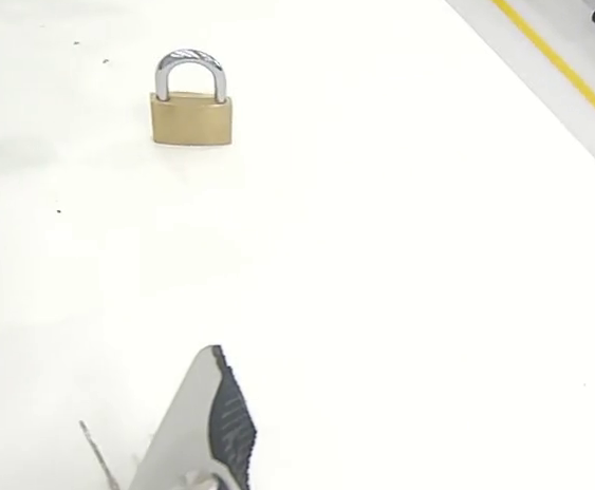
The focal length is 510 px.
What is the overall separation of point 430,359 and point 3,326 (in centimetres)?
21.2

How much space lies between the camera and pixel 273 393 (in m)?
0.261

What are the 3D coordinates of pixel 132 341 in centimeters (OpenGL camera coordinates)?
(-7.8, -4.7, -27.1)

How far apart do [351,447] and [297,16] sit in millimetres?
369

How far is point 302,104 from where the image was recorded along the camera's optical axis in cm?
40.3

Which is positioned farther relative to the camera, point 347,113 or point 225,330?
point 347,113

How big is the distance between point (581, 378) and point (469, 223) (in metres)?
0.136

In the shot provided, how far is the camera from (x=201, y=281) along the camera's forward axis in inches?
11.73

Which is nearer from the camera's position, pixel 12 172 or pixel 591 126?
pixel 12 172

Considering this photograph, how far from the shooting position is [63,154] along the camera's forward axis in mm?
339

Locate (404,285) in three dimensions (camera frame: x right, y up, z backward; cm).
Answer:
(6.6, -2.4, -31.5)

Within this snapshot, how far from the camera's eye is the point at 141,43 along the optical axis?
41.2 centimetres

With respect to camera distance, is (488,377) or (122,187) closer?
(488,377)

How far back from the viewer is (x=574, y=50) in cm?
218.3

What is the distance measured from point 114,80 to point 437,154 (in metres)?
0.225

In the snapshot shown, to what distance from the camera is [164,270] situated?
0.983 feet

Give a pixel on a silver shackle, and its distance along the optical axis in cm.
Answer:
(163, 81), 32.4 cm

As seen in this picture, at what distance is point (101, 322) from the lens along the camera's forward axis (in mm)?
276
